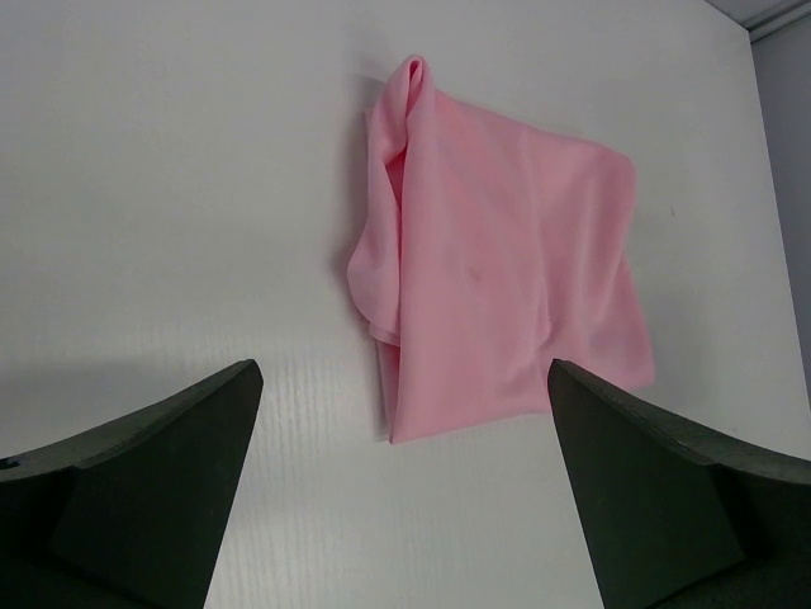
Is the pink fabric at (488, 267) positioned less than 0.1 meters from the arm's fingertips?
no
